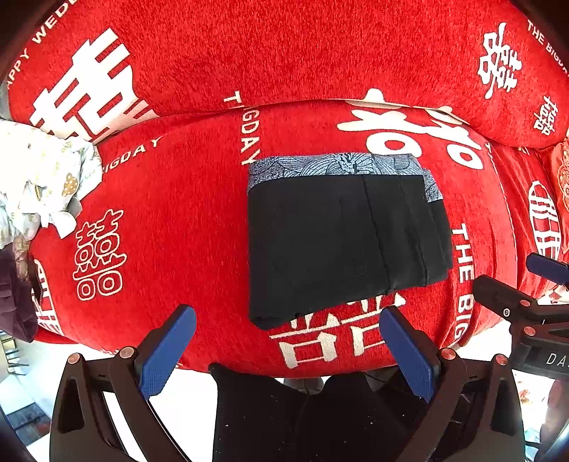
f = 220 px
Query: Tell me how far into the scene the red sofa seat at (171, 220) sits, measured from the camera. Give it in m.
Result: About 0.355 m.
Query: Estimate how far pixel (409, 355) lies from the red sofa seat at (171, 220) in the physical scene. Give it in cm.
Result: About 39.1 cm.
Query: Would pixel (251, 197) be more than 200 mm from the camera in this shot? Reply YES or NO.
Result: YES.
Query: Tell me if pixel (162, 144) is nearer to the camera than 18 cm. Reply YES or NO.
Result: NO.
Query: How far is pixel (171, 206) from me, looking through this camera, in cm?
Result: About 36.0 cm.
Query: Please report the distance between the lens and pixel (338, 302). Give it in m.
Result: About 0.250 m.
